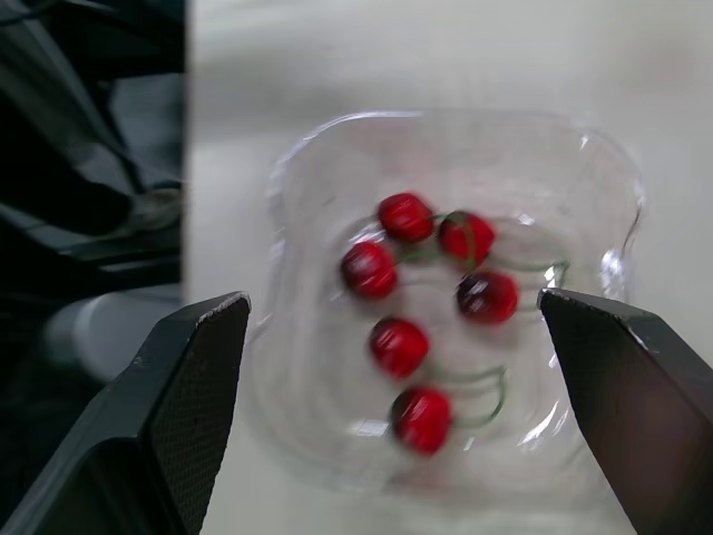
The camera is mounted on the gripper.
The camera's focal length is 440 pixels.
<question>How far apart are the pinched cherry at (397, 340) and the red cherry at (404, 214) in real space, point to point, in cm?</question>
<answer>6.9 cm.</answer>
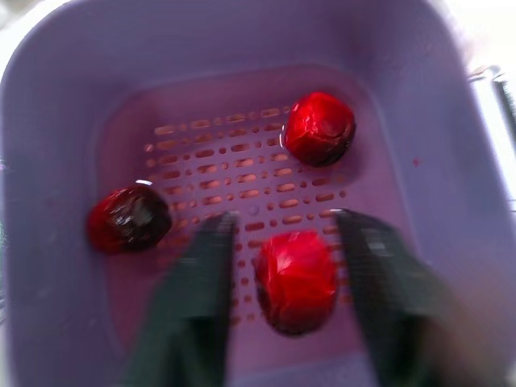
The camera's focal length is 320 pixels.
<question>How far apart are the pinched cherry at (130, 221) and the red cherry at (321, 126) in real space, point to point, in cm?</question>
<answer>8.9 cm.</answer>
